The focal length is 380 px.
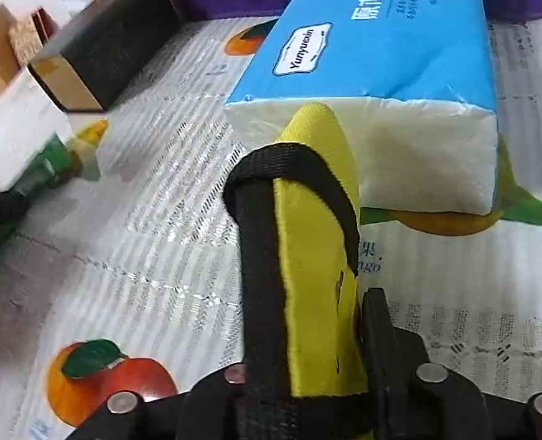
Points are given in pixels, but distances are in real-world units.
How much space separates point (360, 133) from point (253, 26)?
0.647ft

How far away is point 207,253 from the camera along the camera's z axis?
0.529 ft

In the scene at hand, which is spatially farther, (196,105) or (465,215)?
(196,105)

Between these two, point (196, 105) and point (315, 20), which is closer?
point (315, 20)

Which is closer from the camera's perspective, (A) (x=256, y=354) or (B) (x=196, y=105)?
(A) (x=256, y=354)

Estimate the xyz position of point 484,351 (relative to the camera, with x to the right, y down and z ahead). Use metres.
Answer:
(0.065, 0.043, 0.102)

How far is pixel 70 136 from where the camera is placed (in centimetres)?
27.3

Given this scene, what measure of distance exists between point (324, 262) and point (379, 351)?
0.083 feet

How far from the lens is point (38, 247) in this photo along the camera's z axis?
0.210 meters

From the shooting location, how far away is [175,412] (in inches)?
3.03

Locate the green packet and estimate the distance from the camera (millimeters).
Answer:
(47, 165), 232 millimeters

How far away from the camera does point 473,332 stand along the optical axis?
4.20 inches

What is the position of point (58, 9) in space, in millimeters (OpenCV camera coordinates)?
(-535, -485, 716)

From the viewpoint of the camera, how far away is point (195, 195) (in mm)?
183

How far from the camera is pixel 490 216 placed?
0.125 meters

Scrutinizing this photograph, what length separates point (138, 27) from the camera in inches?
10.61

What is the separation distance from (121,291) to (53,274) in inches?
2.36

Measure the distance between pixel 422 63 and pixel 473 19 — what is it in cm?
3.3

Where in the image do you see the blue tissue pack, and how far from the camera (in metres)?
[383, 41], 0.109 metres
